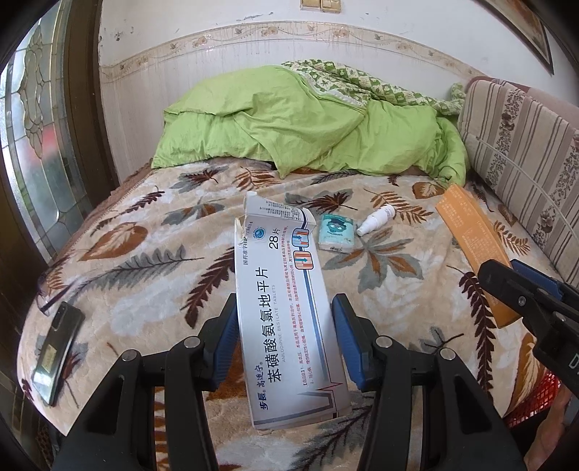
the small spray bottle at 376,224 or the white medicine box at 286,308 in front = The white medicine box
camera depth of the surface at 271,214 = 114 millimeters
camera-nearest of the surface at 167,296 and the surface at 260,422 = The surface at 260,422
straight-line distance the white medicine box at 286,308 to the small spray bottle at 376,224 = 309 millimeters
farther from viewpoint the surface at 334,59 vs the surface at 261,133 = The surface at 334,59
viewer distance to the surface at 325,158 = 603 millimeters
